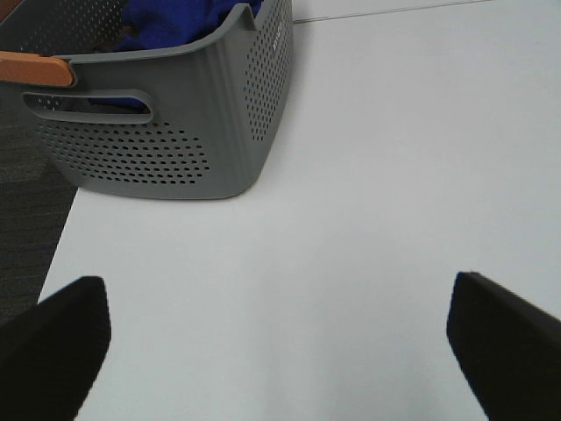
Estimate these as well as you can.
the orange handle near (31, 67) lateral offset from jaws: left 18.5 cm
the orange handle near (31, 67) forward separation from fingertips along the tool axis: 24.7 cm
